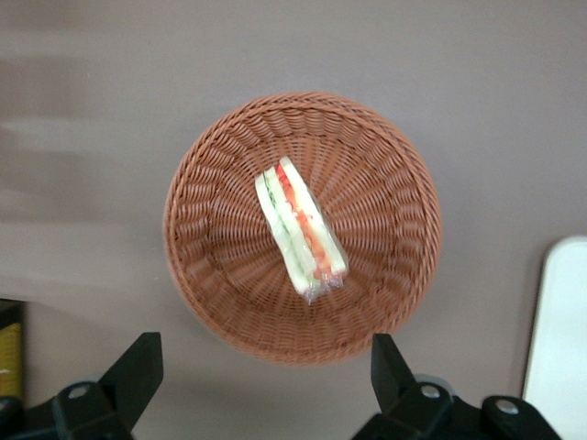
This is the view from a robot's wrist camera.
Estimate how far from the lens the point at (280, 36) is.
Roughly 399 millimetres from the viewpoint.
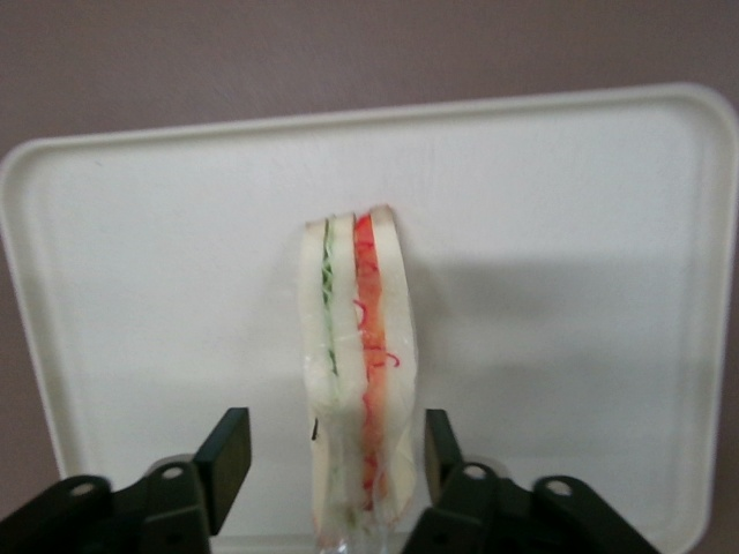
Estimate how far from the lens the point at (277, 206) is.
Roughly 240 millimetres from the viewpoint.
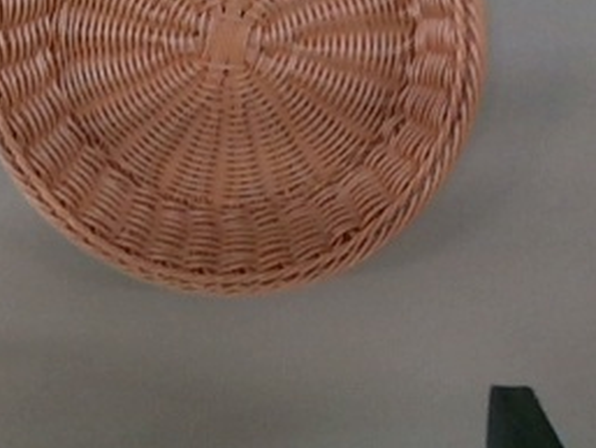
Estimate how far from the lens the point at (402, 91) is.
Roughly 539 millimetres from the viewpoint.
